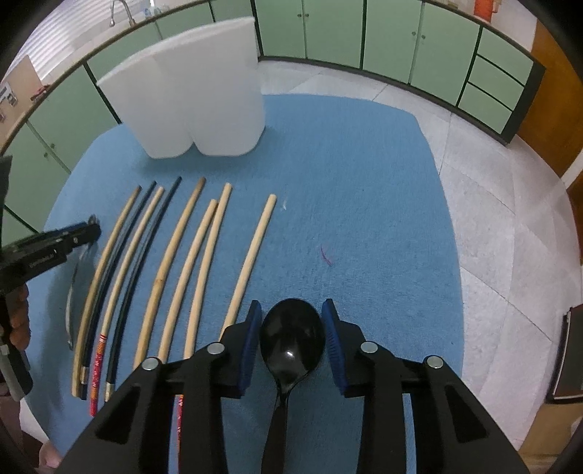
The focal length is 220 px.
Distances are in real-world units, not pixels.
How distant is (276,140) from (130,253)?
0.557 feet

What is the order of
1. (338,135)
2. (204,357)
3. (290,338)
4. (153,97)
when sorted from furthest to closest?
(338,135)
(153,97)
(290,338)
(204,357)

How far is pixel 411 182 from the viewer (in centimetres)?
16.7

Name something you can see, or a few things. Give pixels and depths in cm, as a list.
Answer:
- white holder (196,98): 13.1 cm
- black spoon (292,337): 9.3 cm

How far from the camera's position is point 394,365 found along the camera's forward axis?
0.063 metres

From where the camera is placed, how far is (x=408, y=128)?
0.652ft

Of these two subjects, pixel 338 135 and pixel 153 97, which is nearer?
pixel 153 97

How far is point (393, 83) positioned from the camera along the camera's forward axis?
1137 mm

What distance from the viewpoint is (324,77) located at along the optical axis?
1.216 meters

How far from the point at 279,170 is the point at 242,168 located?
3.4 centimetres

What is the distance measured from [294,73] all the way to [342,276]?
1728mm

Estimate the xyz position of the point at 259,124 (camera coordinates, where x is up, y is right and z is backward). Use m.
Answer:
(0.116, -0.030, -0.187)

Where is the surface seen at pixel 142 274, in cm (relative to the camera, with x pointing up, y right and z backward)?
(-2.1, -12.0, -15.1)

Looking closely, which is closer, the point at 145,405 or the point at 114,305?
the point at 145,405

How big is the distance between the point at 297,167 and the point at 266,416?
0.608ft

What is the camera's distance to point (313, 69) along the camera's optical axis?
1301 millimetres

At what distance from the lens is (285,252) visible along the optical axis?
5.86 inches

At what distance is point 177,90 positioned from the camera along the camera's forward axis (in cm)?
12.3
